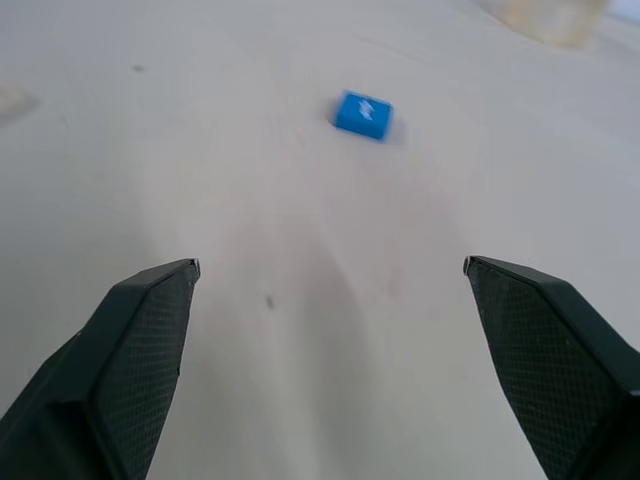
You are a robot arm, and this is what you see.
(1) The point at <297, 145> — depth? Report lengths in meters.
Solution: Seen from the camera, the point at <297, 145> lies at a depth of 0.216 meters.
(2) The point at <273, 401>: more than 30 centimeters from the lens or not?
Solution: No.
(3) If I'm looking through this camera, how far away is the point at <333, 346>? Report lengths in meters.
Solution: The point at <333, 346> lies at roughly 0.141 meters from the camera.
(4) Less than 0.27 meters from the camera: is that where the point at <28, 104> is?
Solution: Yes.
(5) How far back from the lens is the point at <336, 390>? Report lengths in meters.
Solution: The point at <336, 390> sits 0.131 meters from the camera.
